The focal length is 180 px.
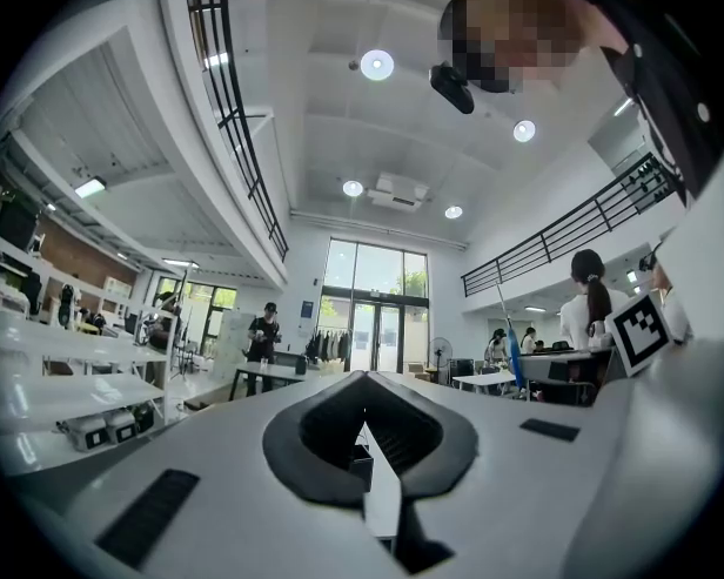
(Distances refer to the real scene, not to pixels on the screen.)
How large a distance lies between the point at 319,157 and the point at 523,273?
6143 millimetres

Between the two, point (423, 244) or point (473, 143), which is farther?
point (423, 244)

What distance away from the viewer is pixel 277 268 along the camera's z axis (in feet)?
12.203

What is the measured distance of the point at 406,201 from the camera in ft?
13.311

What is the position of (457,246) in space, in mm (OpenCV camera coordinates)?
(3431, -1548, 5777)

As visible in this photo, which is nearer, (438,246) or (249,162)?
(249,162)

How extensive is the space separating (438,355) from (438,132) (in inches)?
221.48

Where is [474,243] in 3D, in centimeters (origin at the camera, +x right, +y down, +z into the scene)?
(386.1, -156.3, 537.7)

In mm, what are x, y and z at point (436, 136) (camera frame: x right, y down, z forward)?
(1857, -3804, 3360)

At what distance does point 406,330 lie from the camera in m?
5.174

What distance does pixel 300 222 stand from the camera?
17.268 feet

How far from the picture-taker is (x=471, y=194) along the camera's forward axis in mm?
4714

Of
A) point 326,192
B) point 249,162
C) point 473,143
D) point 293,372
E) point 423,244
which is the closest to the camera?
point 293,372

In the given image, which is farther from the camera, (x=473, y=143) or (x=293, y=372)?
(x=473, y=143)

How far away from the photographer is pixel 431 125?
3112mm

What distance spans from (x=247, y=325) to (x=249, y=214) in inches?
110.36

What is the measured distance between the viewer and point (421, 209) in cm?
558.0

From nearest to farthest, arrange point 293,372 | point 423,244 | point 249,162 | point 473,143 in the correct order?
point 293,372 → point 249,162 → point 473,143 → point 423,244

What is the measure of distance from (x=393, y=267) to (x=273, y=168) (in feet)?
14.299

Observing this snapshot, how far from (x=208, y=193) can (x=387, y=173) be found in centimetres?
396.2

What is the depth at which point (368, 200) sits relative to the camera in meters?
5.368

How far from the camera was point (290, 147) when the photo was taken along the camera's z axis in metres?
3.345

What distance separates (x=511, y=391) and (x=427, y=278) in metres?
4.280
